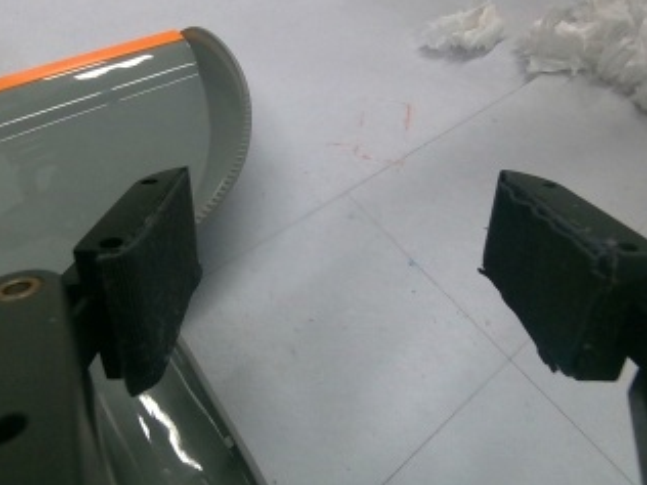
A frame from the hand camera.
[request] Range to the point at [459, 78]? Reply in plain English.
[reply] Depth: 9.7 inches.
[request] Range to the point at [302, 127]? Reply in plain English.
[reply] Depth: 8.4 inches.
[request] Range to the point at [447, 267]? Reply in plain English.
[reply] Depth: 7.1 inches.
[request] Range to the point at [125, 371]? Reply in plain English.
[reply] Depth: 3.1 inches.
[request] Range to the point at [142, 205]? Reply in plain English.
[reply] Depth: 3.4 inches.
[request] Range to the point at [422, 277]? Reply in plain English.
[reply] Depth: 7.0 inches.
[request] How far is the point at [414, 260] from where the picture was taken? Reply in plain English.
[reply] That's 7.1 inches.
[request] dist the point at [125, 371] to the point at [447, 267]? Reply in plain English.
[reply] I'd say 5.3 inches.
